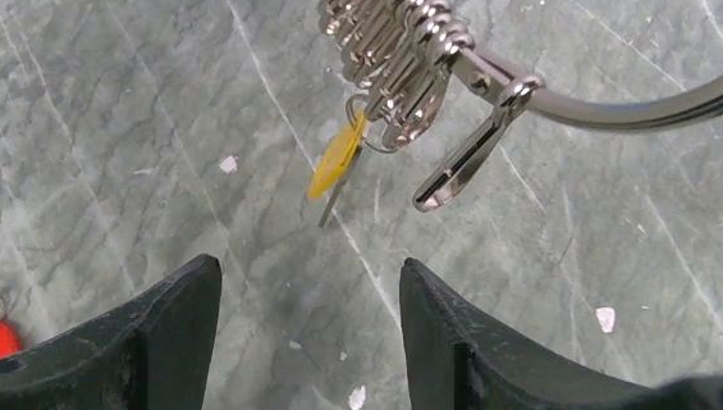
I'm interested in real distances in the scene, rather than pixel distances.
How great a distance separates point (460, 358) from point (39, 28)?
0.627ft

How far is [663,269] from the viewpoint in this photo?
238 mm

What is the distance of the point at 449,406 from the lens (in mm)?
87

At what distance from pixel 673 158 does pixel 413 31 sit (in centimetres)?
18.7

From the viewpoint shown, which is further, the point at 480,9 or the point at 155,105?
the point at 480,9

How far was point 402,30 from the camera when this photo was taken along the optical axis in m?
0.119

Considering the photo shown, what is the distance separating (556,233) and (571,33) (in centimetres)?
9.4

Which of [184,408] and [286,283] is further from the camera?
[286,283]

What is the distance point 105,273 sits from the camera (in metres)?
0.180

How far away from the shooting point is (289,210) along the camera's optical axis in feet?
0.660

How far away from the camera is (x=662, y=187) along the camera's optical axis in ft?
0.811

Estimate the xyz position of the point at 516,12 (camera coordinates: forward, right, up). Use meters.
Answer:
(0.248, 0.068, 0.086)

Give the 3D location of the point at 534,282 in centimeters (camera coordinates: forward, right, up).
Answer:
(22.1, 6.7, -3.0)

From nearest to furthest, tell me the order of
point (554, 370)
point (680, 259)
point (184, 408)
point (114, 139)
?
point (554, 370) → point (184, 408) → point (114, 139) → point (680, 259)

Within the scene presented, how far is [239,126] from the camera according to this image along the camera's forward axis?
20.3cm

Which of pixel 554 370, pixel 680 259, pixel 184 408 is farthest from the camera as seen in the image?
pixel 680 259

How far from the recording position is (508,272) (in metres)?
0.219

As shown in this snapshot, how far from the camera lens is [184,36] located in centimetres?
20.6

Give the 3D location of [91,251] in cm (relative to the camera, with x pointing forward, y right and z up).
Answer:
(18.0, -9.1, -1.6)

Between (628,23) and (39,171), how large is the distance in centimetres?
25.9

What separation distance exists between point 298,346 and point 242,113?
0.087 m

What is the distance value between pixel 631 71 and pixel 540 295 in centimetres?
11.6

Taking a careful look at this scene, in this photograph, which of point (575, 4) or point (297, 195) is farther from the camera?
point (575, 4)
